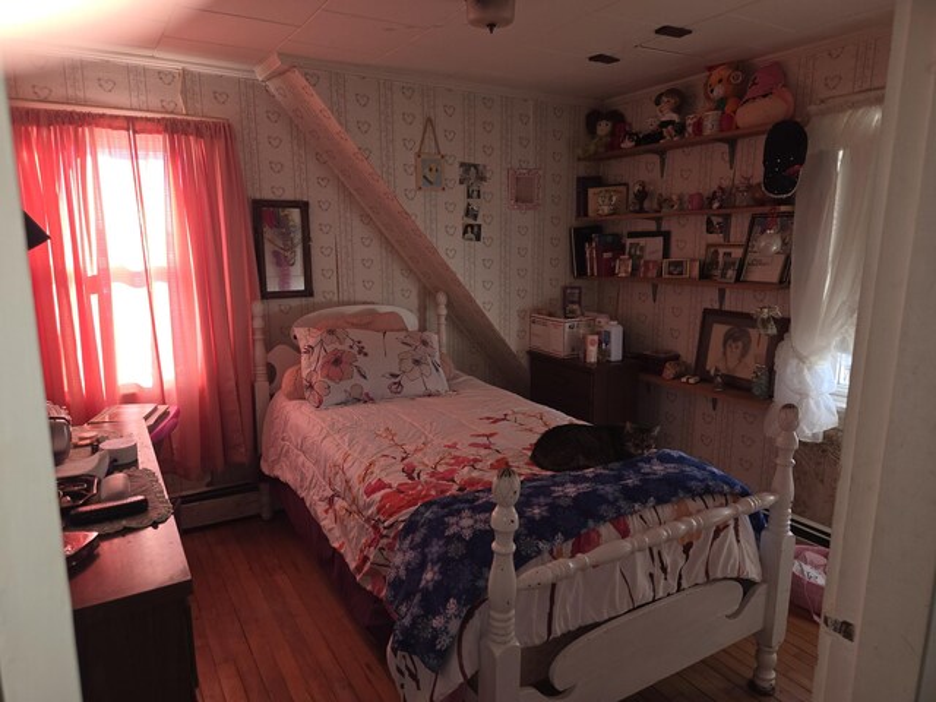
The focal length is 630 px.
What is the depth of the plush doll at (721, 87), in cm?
307.4
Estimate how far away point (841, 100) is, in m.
2.649
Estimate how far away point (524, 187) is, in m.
3.818
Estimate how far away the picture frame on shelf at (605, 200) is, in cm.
386.5
